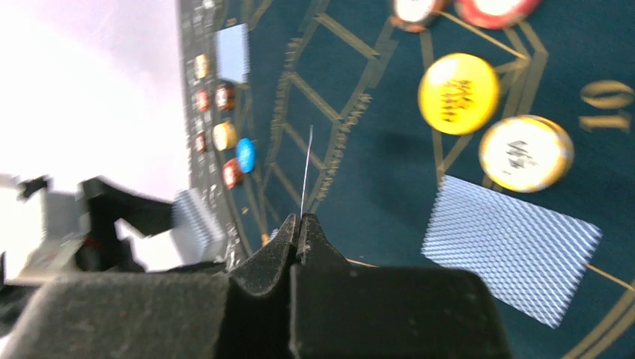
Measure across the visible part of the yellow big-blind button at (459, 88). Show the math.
Physical size ≈ 4.9 cm
Opposite edges: (449, 133), (468, 55)
Size in pixels = √((468 − 449)² + (133 − 55)²) = 80 px
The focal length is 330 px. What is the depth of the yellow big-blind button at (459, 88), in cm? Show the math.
Distance = focal length × physical size ÷ size in pixels = 330 × 4.9 ÷ 80 = 20.2 cm
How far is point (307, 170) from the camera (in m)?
0.362
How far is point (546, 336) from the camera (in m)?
0.186
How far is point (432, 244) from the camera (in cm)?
24.1
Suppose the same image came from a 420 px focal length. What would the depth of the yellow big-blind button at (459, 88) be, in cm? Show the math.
Distance = focal length × physical size ÷ size in pixels = 420 × 4.9 ÷ 80 = 25.7 cm
